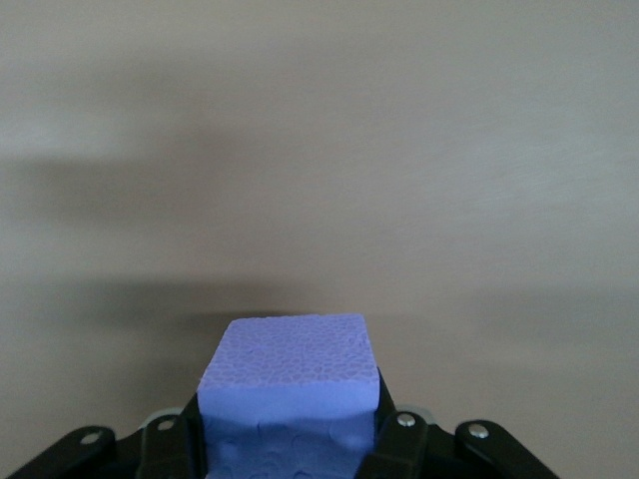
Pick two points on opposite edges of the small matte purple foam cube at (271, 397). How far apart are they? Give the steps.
Actual size ≈ 5.8 cm
Edges: (199, 399), (378, 395)
Size in pixels = √((378 - 199)² + (399 - 395)²) = 179 px
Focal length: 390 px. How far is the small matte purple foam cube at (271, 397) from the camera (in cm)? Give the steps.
Distance from the camera = focal length × actual size / size in pixels = 390 × 5.8 / 179 = 12.6 cm
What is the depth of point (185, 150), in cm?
24.9
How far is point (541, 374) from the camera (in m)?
0.240
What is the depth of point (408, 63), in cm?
24.1
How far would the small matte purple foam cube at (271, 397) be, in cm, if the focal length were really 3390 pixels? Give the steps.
Distance from the camera = focal length × actual size / size in pixels = 3390 × 5.8 / 179 = 109.8 cm
